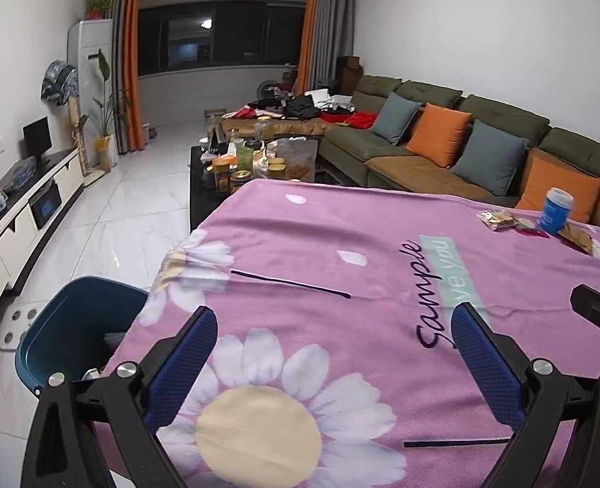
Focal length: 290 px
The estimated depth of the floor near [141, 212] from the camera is 6.3 ft.
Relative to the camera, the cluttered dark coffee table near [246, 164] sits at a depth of 4.0 ft.
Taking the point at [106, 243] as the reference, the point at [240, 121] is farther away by 2.5 ft.
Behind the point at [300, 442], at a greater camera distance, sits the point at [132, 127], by 9.4 ft.
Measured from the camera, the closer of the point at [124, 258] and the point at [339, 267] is the point at [339, 267].
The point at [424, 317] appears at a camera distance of 0.8 ft.
